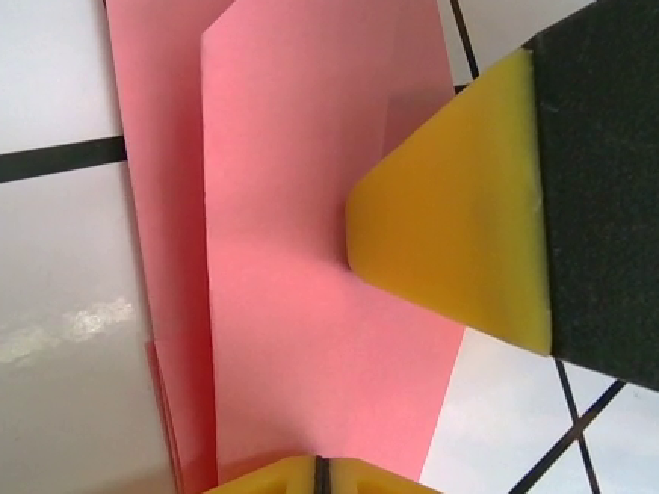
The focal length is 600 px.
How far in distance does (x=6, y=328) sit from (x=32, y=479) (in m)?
0.021

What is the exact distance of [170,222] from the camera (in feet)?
0.320

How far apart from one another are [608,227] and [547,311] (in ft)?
0.038

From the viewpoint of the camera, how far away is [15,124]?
0.278 feet

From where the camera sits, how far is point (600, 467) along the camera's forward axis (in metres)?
0.177

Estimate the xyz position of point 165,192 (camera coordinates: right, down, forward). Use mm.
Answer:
(-27, -9, 98)

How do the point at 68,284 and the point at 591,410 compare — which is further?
the point at 591,410

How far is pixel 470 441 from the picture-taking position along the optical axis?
13.9cm

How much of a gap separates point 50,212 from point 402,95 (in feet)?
0.280

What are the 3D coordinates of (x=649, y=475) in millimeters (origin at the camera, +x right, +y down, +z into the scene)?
(106, 76, 196)

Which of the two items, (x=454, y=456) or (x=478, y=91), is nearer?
(x=478, y=91)

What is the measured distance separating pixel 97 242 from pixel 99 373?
20 mm

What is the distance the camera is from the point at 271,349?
10.1 cm

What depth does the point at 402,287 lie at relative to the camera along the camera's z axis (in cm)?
8.8

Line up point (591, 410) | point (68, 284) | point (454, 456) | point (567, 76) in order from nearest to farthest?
point (567, 76) < point (68, 284) < point (454, 456) < point (591, 410)

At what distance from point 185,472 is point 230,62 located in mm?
69

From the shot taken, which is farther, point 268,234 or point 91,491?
point 268,234

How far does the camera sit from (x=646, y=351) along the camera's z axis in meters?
0.061

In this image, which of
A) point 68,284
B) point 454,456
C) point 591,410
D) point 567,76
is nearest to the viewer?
point 567,76

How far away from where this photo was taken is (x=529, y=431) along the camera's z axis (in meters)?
0.156

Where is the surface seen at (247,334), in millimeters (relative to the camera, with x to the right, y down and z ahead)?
(-14, 15, 99)

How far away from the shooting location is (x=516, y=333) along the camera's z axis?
69 millimetres

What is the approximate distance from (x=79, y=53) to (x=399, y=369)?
0.268 feet
